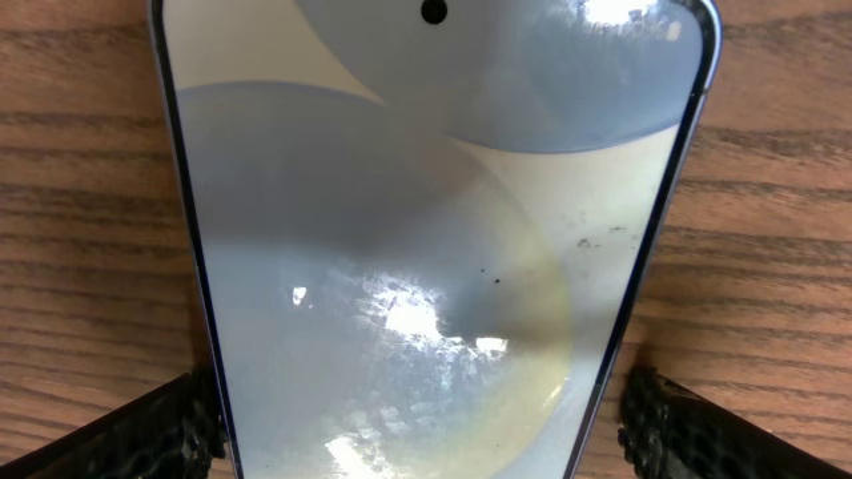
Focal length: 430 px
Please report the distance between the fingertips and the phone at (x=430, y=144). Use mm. Approximately 56 millimeters.
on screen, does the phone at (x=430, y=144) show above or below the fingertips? Above.
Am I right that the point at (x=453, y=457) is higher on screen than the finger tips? No.
